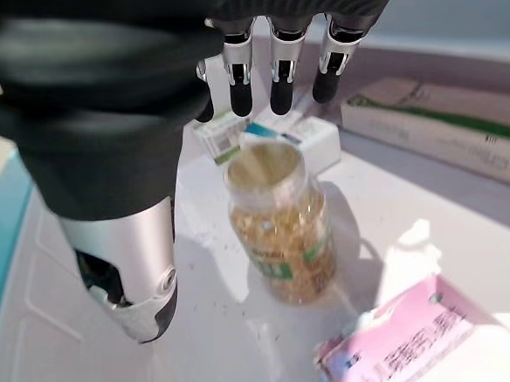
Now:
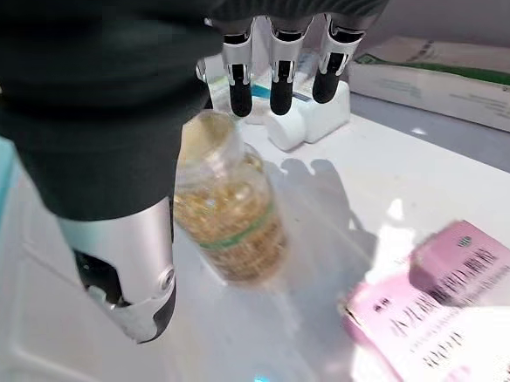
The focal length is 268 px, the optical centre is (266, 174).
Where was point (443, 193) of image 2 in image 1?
[426, 239]
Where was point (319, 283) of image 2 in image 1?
[302, 329]
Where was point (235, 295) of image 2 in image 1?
[221, 336]
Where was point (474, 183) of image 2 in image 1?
[457, 230]
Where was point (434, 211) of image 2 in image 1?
[416, 258]
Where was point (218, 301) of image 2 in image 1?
[205, 342]
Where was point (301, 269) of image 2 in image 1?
[286, 313]
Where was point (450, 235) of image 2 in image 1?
[423, 289]
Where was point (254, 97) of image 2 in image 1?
[252, 132]
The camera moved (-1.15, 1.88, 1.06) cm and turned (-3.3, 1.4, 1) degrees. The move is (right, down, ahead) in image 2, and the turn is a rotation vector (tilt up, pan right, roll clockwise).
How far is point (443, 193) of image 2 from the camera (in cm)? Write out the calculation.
Match in image 1: (426, 239)
Lens distortion: small
Without the rotation = (426, 239) rotated by (3.3, -1.4, -1) degrees = (416, 219)
Disparity in x = 416 - 443 = -27 px
Pixels from centre = 416 - 266 = 150 px
Depth = (focal length * move right - pixels from centre * move ahead) / disparity = (268 * (-1.15) - 150 * 1.06) / (-27) = (-308.2 - 159) / (-27) = -467.2 / (-27) = 17.3 cm
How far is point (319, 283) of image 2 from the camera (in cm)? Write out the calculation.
Match in image 1: (302, 329)
Lens distortion: small
Without the rotation = (302, 329) rotated by (3.3, -1.4, -1) degrees = (297, 308)
Disparity in y = 308 - 283 = 25 px
Pixels from centre = 308 - 174 = 134 px
Depth = (focal length * move down - pixels from centre * move ahead) / disparity = (268 * 1.88 - 134 * 1.06) / 25 = (503.84 - 142.04) / 25 = 361.8 / 25 = 14.5 cm
